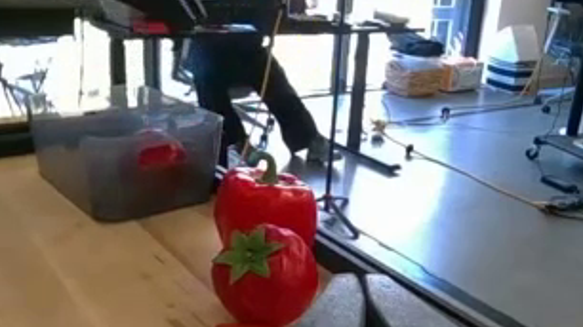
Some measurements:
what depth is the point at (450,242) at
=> Around 2.60 meters.
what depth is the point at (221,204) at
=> Around 0.46 meters.
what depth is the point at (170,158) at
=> Around 0.57 meters.
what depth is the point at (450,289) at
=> Around 2.19 meters.
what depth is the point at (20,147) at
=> Around 0.74 meters.
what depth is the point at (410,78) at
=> Around 4.94 meters.
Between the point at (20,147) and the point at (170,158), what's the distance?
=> Roughly 0.27 meters.
